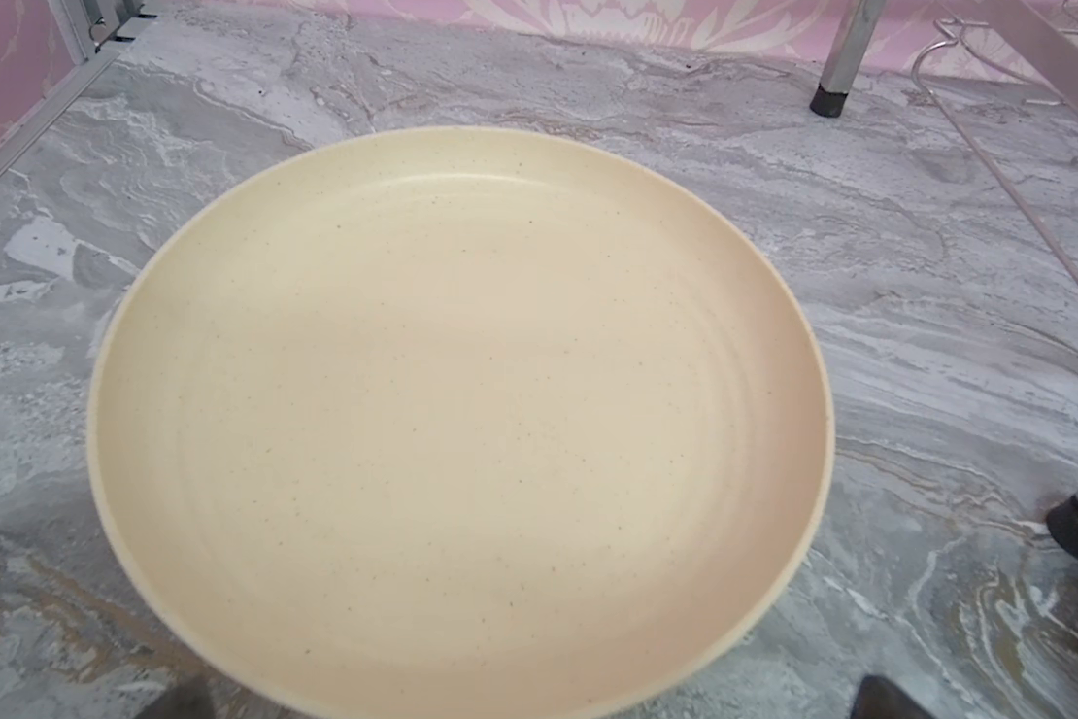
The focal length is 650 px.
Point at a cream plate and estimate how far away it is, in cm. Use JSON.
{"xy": [462, 413], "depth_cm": 19.5}
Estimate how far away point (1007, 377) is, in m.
0.231
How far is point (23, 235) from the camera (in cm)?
23.8
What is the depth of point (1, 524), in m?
0.168
